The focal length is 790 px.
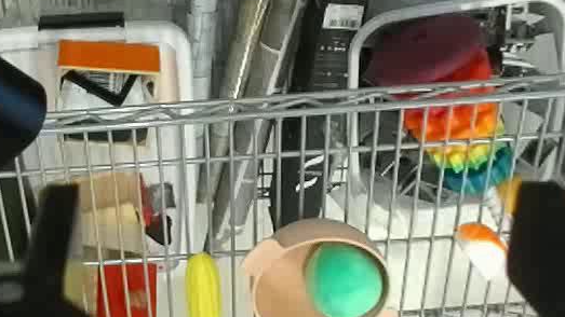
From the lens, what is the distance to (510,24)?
3.949 ft

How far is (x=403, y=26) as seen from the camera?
119.6cm

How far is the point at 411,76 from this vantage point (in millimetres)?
1154

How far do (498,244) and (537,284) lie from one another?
0.588 metres

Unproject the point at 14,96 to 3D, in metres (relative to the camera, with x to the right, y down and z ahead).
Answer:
(-0.083, -0.019, 0.236)

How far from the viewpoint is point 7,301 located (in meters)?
0.106

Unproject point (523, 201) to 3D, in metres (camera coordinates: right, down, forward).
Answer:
(0.047, 0.008, 0.166)

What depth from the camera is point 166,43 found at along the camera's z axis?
41.90 inches

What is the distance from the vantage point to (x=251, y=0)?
3.994 ft

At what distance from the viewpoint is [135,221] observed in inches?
43.56

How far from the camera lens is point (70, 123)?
0.643m

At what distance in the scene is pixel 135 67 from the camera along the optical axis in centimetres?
103.3

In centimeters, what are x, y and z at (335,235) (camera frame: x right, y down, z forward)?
(4.3, 6.5, 68.5)

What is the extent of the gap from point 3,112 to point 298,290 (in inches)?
21.25
